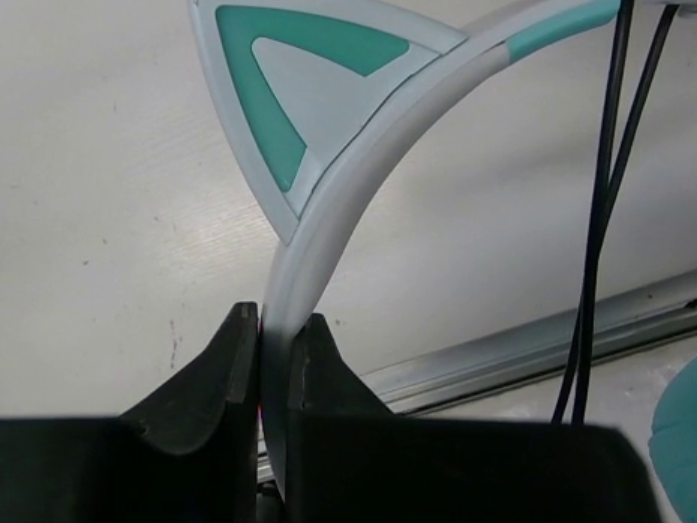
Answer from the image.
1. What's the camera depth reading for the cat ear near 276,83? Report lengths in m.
0.110
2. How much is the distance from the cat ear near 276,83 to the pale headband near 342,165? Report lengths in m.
0.020
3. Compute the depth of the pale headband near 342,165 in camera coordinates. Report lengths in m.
0.113
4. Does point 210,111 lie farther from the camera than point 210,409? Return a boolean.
true
